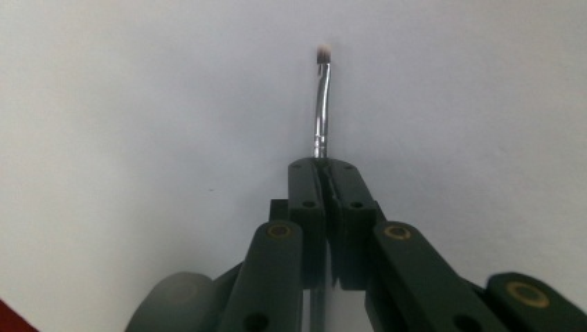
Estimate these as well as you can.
### what's the real distance the surface at (147, 174) to the surface at (100, 299)
Round it.
0.06 m.

### What's the depth to the surface at (266, 216)? Round it.
0.12 m.

### What depth would a depth sensor at the camera report for the surface at (100, 299)? Round it.
0.13 m.

### Distance between the surface at (53, 273) and the surface at (161, 313) please
Round it.
0.12 m.

### Checking: how far is the surface at (147, 174) from my camera right now? Round it.
0.12 m.

